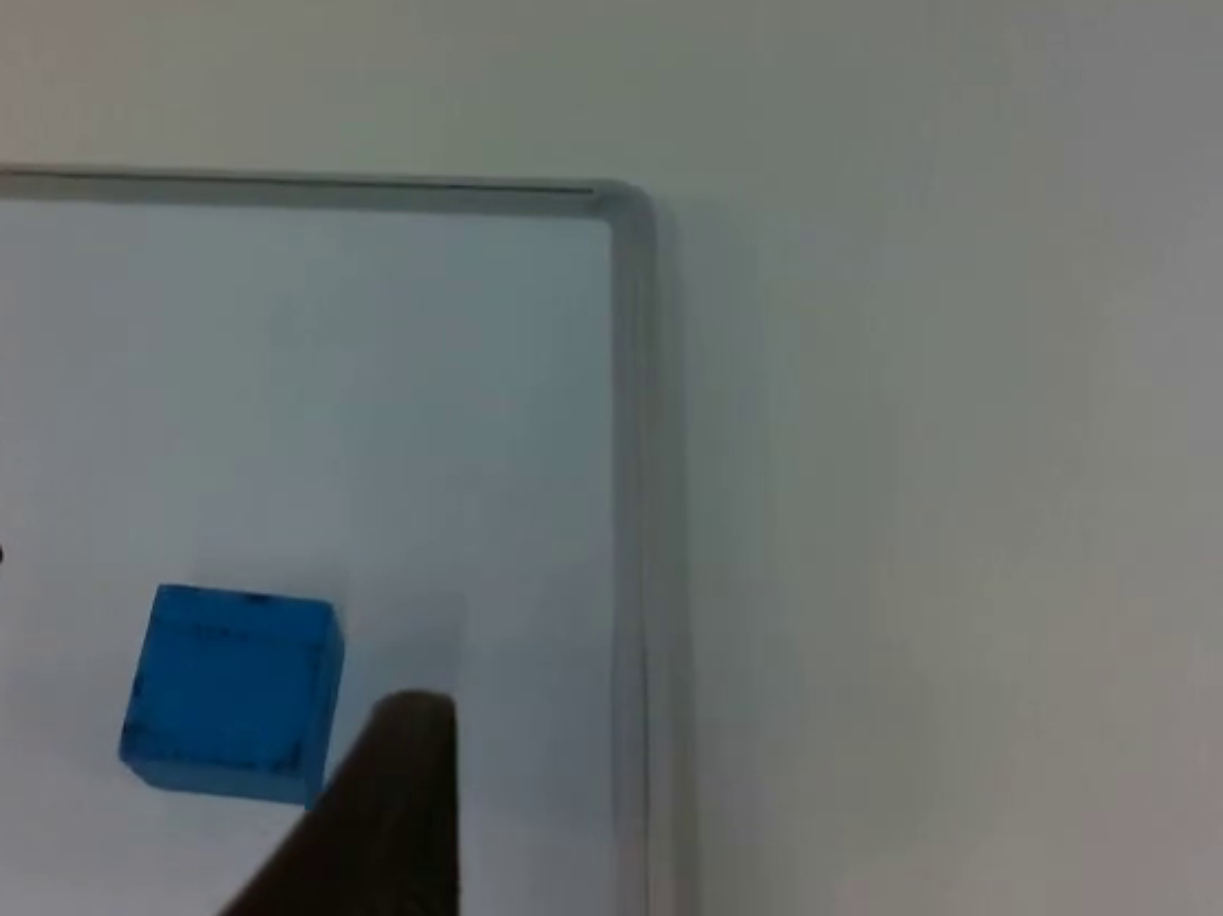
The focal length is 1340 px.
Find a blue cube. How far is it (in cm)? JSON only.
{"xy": [235, 685], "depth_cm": 37.1}
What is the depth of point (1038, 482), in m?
0.462
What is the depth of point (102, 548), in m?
0.443
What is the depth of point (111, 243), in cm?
50.0
